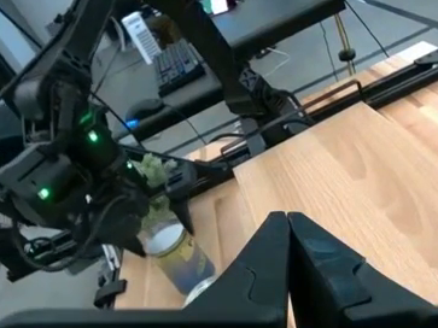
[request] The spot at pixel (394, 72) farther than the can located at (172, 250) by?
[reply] 29.5 centimetres
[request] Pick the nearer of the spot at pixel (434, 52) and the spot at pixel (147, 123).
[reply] The spot at pixel (434, 52)
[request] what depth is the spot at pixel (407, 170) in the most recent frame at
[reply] 37.5 centimetres
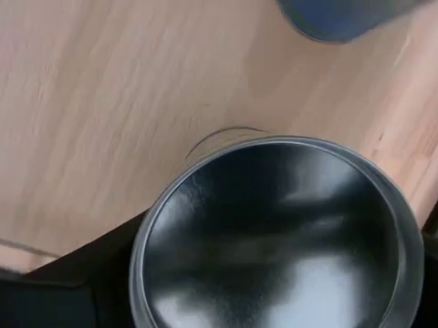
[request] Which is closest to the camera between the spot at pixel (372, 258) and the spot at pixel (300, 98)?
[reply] The spot at pixel (372, 258)
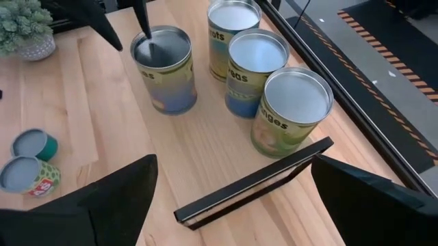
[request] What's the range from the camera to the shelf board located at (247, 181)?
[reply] 24.3 centimetres
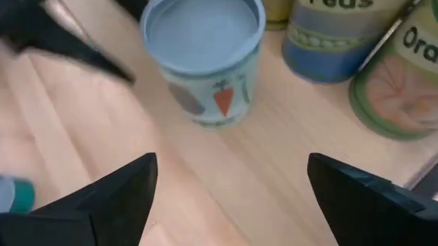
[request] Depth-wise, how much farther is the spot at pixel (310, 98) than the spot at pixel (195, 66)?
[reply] 7.1 centimetres
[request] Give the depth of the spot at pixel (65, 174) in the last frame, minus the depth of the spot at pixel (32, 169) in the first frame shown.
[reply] -8.5 centimetres
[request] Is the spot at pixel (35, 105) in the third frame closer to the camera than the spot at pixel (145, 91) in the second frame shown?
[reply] No
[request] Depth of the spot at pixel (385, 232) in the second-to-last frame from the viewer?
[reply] 6.7 centimetres
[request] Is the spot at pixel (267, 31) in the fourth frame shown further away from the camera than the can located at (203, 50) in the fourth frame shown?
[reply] Yes
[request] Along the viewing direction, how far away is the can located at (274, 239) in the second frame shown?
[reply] 7.8 centimetres
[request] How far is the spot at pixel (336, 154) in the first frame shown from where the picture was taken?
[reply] 44.9 centimetres
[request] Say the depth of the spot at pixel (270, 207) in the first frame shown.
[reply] 43.2 centimetres
